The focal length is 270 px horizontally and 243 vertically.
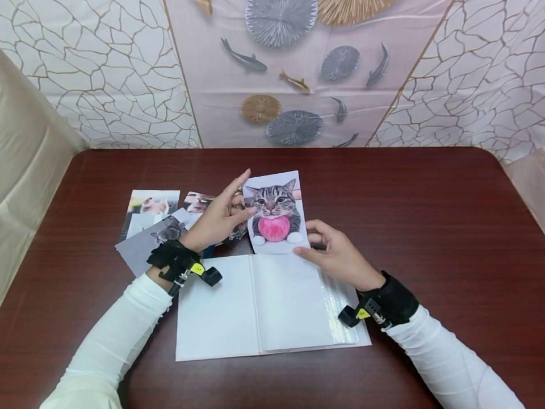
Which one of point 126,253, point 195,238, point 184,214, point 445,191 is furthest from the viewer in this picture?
point 445,191

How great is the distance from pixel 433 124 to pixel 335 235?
1.287 ft

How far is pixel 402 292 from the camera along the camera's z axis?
1.237 feet

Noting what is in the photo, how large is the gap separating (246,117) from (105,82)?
0.265 meters

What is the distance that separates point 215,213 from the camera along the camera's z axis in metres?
0.448

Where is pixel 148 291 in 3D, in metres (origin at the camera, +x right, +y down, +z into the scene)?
(-0.182, 0.141, 0.388)

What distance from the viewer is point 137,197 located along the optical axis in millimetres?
571

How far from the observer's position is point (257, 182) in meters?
0.485

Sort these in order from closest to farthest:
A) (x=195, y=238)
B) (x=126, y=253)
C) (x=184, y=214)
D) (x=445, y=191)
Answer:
(x=195, y=238), (x=126, y=253), (x=184, y=214), (x=445, y=191)

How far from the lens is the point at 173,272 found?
40.3 centimetres

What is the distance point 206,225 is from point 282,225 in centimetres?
12.7

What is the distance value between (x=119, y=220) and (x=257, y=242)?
0.293 m

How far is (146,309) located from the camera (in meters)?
0.380

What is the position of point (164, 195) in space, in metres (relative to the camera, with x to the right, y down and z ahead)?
(-0.233, -0.022, 0.576)

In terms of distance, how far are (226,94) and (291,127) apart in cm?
16.2

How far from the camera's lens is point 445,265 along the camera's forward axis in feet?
1.719

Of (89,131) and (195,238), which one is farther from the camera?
(89,131)

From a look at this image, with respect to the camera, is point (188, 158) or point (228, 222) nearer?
point (228, 222)

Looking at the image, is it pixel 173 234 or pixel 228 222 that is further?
pixel 173 234

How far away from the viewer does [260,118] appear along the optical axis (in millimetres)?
571

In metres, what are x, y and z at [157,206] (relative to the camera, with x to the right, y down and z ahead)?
(-0.242, 0.006, 0.561)

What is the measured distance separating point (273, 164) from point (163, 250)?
0.348m

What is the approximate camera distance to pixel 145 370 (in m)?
0.406
